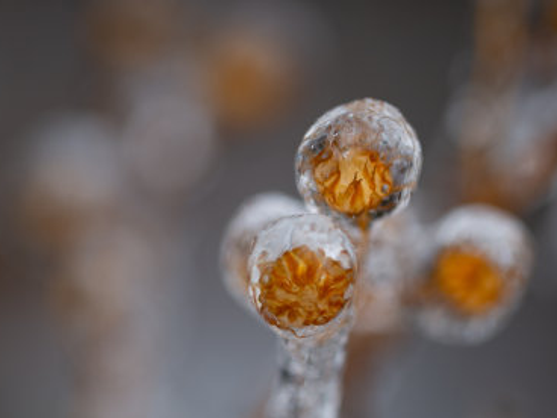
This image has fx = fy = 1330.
What's the camera's distance to the ice shell at 491,273?
(a) 4 cm
(b) 2 cm
(c) 9 cm
(d) 20 cm
c
Need the ice shell at 491,273's length. Measure in cm. No need to be exact.
1 cm
